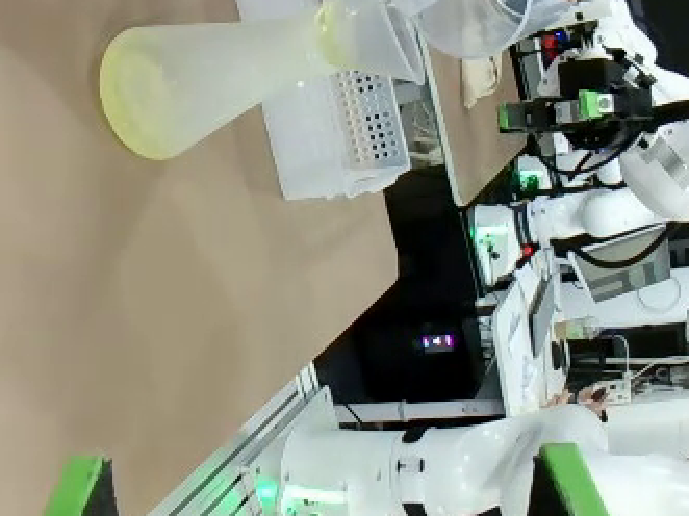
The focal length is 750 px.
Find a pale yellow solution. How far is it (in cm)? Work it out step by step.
Location: (159, 107)
Endpoints: (103, 99), (336, 69)
Size in pixels = √((336 - 103)² + (99 - 69)²) = 235 px
Physical size ≈ 17.3 cm
Depth = focal length · physical size / size in pixels = 750 · 17.3 / 235 = 55.2 cm
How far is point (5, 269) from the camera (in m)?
0.429
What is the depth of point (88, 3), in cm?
52.5
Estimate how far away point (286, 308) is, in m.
0.734
